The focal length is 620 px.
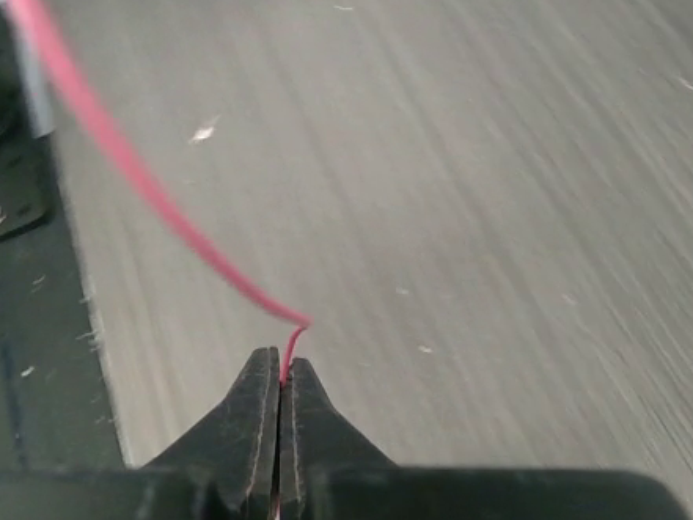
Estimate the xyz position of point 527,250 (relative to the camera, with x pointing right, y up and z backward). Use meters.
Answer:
(0.096, 0.005, -0.340)

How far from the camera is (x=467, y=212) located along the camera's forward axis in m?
0.35

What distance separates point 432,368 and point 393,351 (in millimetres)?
22

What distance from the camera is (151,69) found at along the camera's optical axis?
424mm

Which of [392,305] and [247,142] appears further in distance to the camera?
[247,142]

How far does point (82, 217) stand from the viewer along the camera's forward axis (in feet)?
1.26

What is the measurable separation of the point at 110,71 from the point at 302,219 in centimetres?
18.9

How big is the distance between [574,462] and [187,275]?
0.23m

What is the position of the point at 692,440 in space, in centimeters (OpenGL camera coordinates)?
(16.0, -8.4, -29.5)

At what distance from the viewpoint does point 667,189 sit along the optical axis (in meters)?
0.34

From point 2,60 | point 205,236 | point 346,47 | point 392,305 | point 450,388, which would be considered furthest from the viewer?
point 2,60

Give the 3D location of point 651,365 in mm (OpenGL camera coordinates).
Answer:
(148, -52, -310)

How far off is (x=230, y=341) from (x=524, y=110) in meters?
0.22

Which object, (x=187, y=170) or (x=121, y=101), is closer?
(x=187, y=170)

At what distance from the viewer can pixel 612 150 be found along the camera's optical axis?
35.6cm

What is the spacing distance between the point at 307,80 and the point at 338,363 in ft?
0.61

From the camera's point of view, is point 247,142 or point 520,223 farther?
point 247,142

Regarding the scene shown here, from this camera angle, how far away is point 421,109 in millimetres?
382

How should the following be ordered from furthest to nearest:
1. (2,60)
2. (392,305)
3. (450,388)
(2,60) → (392,305) → (450,388)

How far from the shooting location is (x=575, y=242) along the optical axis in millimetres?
338

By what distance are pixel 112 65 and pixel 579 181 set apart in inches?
12.52

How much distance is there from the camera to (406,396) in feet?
1.04

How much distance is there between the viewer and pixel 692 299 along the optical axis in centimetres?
31.9
